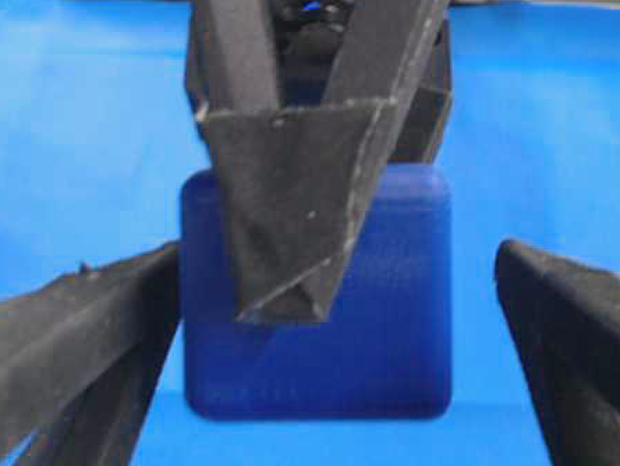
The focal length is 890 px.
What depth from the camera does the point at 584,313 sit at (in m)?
0.119

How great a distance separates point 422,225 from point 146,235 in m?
0.393

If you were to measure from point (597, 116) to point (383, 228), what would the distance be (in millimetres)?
493

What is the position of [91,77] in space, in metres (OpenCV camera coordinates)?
(-0.144, -0.102, 0.585)

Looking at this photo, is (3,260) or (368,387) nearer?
(368,387)

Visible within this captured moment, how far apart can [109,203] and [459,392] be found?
22.5 cm

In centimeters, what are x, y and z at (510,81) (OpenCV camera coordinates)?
(13.6, -10.2, 59.7)

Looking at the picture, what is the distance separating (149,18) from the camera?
0.619m

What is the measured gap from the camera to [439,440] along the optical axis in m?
0.425

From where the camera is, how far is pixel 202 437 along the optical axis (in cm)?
42.3

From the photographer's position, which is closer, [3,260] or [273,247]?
[273,247]

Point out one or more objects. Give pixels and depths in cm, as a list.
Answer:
- block [357,359]: 12.2 cm

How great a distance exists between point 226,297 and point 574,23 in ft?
1.808

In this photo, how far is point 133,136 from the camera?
55.0cm

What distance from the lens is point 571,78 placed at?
602 millimetres

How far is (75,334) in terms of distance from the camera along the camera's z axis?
0.115 meters

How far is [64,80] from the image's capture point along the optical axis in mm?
582

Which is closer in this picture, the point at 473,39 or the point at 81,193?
the point at 81,193
